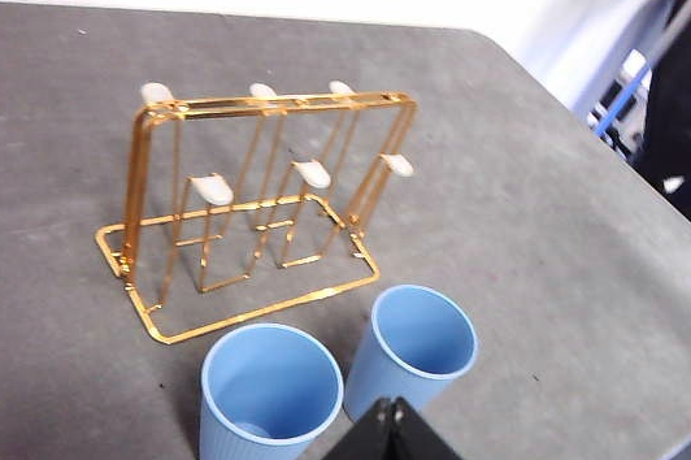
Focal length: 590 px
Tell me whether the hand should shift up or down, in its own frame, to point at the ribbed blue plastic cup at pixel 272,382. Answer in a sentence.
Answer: In the end effector's frame, pointing straight at the ribbed blue plastic cup at pixel 272,382 requires the gripper to move down.
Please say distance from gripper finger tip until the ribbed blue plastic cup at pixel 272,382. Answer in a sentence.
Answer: From the fingertips, the distance to the ribbed blue plastic cup at pixel 272,382 comes to 289 mm.
